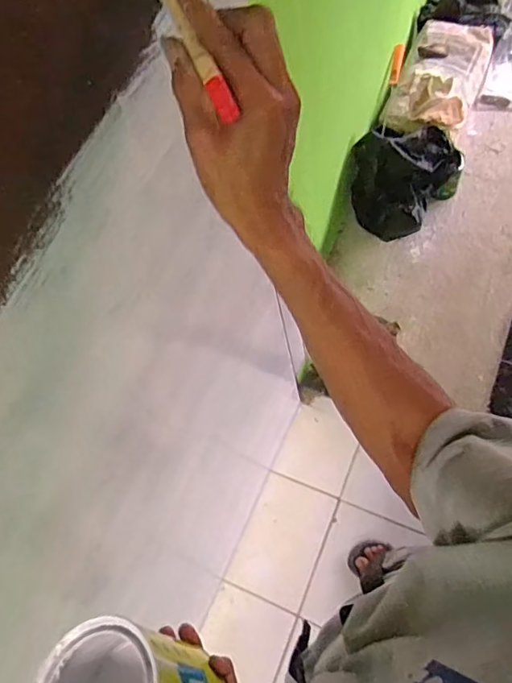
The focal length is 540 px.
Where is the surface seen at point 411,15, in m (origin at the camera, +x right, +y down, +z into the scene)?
(0.561, -1.174, 1.942)

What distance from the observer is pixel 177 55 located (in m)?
0.328

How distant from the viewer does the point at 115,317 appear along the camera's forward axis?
0.486 meters

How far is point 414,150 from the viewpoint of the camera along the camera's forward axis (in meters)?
1.596

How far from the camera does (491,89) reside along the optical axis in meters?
2.033

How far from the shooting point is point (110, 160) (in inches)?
15.75

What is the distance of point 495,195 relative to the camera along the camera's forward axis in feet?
5.793

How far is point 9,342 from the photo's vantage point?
0.371m

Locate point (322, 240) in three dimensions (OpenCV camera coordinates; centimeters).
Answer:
(20.9, -31.8, 169.9)

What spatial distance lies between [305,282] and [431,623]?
234 millimetres

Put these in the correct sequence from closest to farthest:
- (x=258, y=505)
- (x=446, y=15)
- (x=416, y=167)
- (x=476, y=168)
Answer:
(x=258, y=505) → (x=416, y=167) → (x=476, y=168) → (x=446, y=15)

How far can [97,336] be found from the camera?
0.472 meters

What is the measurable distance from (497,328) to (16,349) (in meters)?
1.493

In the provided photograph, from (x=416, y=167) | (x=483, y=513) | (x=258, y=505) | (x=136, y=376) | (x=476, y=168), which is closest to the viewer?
(x=483, y=513)

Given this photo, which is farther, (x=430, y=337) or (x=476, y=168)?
(x=476, y=168)

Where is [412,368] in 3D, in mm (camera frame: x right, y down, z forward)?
(117, 20, 401)

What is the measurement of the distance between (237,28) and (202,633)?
1360 millimetres

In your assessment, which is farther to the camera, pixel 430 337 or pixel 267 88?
pixel 430 337

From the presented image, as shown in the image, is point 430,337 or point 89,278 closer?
point 89,278

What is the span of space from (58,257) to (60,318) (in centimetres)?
5.2

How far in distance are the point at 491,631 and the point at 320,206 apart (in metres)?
1.488

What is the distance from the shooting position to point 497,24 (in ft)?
6.632

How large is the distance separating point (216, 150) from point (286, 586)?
51.76 inches
